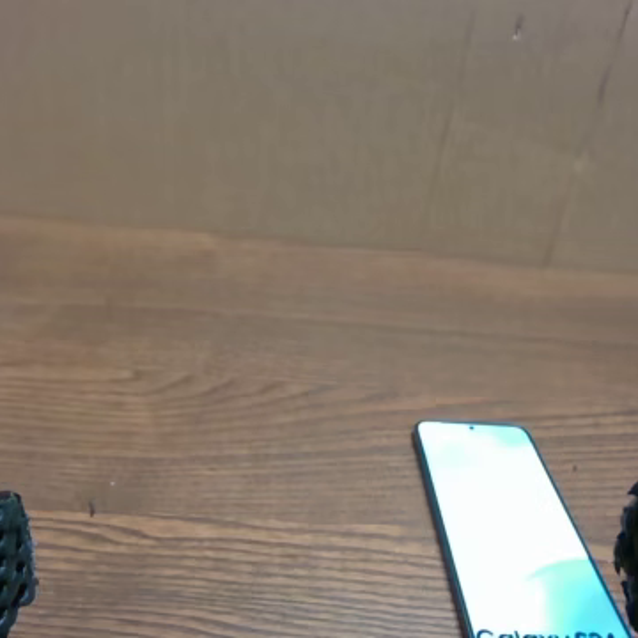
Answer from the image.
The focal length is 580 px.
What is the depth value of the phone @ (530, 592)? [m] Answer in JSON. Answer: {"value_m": 0.27}
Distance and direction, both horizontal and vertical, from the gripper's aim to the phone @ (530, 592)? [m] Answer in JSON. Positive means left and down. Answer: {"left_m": -0.11, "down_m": 0.16}
